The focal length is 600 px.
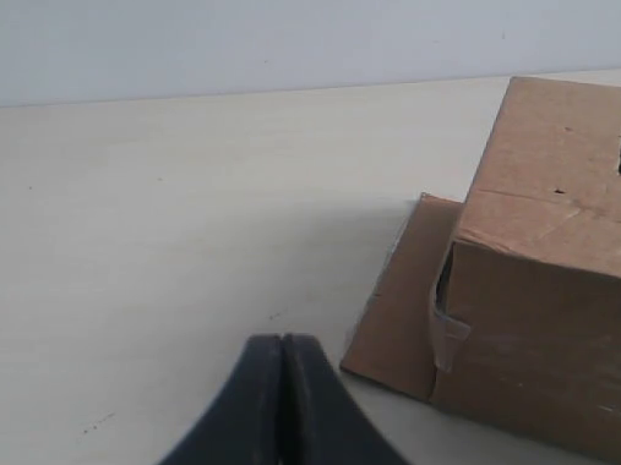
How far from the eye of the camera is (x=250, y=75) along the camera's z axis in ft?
2.182

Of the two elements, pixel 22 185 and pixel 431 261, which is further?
pixel 22 185

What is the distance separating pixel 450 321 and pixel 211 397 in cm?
14.1

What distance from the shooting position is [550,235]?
0.259 metres

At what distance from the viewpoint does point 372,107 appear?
0.629m

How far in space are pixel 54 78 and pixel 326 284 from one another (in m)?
0.438

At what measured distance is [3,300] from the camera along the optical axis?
0.407m

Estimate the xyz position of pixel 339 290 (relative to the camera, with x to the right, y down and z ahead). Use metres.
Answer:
(0.019, 0.038, 0.400)

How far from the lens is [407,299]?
384 millimetres

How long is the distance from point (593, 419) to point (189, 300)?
24.1 centimetres

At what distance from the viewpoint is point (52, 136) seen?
612 mm

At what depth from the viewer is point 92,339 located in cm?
37.4

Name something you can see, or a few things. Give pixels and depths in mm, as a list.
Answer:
- box [572,306]: 249 mm

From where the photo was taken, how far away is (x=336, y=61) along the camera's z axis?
0.660 meters

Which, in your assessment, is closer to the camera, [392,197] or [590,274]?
[590,274]

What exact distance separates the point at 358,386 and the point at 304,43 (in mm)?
423

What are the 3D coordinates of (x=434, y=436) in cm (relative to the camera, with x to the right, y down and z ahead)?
(6.2, 10.2, 30.9)

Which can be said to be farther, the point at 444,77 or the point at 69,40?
the point at 444,77
